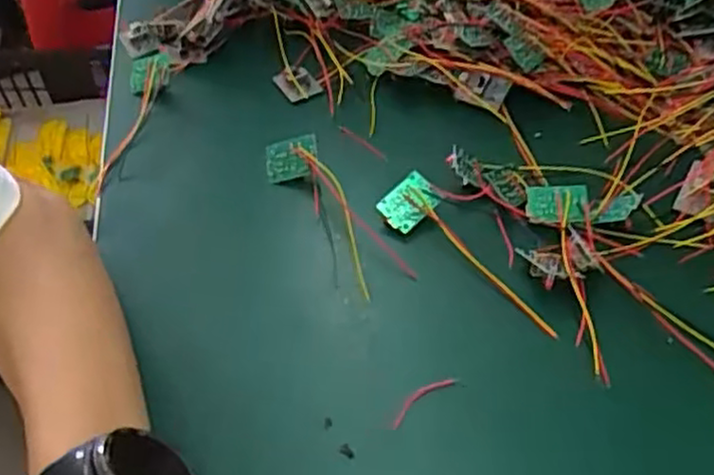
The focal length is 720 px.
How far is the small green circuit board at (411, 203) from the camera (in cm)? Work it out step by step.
Edges: (385, 224), (431, 184)
Real size ~ 3.7 cm
Size in pixels = sqrt((431 - 385)**2 + (224 - 184)**2) = 61 px
Distance = focal length * real size / size in pixels = 720 * 3.7 / 61 = 43.7 cm
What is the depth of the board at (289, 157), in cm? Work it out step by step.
Edges: (265, 155), (317, 155)
Real size ~ 3.4 cm
Size in pixels = 317 - 265 = 52 px
Distance = focal length * real size / size in pixels = 720 * 3.4 / 52 = 47.1 cm
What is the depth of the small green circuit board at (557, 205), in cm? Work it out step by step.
Edges: (525, 205), (589, 205)
Real size ~ 3.8 cm
Size in pixels = 589 - 525 = 64 px
Distance = focal length * real size / size in pixels = 720 * 3.8 / 64 = 42.8 cm
